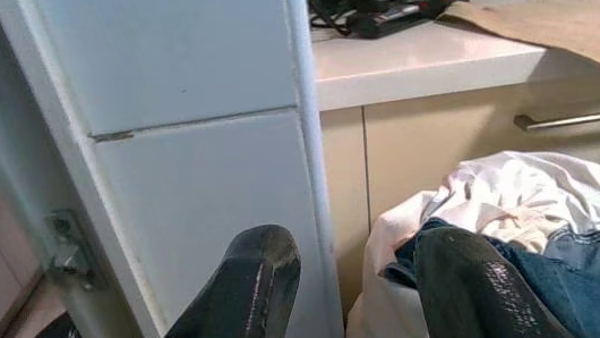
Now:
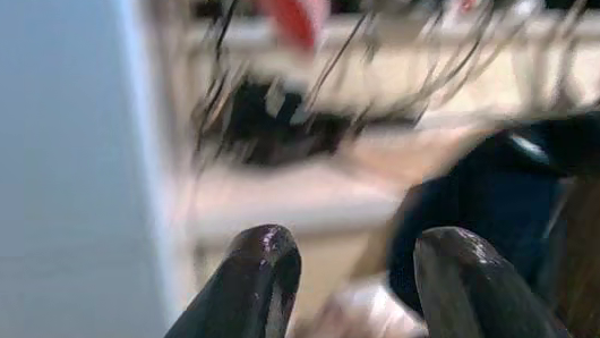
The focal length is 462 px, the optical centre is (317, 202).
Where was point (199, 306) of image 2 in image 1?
on the gripper
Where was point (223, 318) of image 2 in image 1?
on the gripper
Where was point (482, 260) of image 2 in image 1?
on the gripper
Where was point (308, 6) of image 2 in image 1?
out of view
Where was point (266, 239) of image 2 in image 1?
on the gripper
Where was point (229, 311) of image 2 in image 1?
on the gripper
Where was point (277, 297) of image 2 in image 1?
on the gripper
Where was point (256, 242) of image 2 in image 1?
on the gripper
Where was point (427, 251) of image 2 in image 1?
on the gripper
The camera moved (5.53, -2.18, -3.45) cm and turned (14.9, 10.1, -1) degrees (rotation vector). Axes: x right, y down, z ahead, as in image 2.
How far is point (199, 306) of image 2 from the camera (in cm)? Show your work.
Same point in image 1: it moves with the camera, so can't triangulate
Depth by eye ≈ 7.0 cm
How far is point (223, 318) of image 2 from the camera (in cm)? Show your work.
Same point in image 1: it moves with the camera, so can't triangulate
Depth by eye ≈ 6.7 cm
